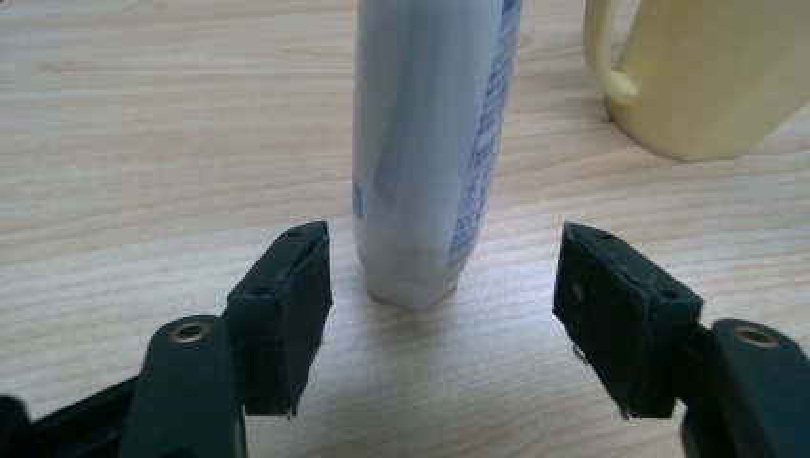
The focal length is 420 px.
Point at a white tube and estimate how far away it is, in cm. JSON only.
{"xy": [434, 144], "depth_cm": 8.3}
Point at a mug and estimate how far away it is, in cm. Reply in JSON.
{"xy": [705, 77], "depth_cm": 16.0}
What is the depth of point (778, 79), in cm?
15.1
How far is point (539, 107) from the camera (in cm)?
20.9
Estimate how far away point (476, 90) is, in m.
0.08
